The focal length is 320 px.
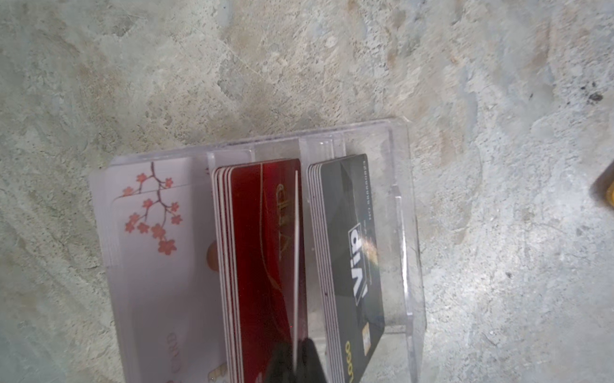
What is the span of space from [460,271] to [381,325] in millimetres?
49

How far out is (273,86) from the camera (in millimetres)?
163

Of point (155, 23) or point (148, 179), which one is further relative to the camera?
point (155, 23)

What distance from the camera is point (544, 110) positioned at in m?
0.160

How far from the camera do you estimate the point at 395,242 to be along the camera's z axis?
16.7 cm

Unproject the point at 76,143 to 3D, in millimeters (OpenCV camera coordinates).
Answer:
(-130, -25, 172)

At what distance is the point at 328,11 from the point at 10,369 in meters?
0.271

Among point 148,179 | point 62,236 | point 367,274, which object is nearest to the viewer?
point 148,179

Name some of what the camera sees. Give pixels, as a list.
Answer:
- clear box [405, 217]

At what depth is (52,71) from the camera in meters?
0.167

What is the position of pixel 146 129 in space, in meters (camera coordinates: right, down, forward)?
(-0.088, -0.032, 0.169)

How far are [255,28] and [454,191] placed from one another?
0.427ft

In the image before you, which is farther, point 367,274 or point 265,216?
point 367,274

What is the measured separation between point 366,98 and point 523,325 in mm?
138

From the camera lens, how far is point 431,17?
6.14 inches

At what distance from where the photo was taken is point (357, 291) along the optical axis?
138mm

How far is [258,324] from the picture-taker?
11.9cm

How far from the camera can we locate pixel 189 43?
0.162 meters
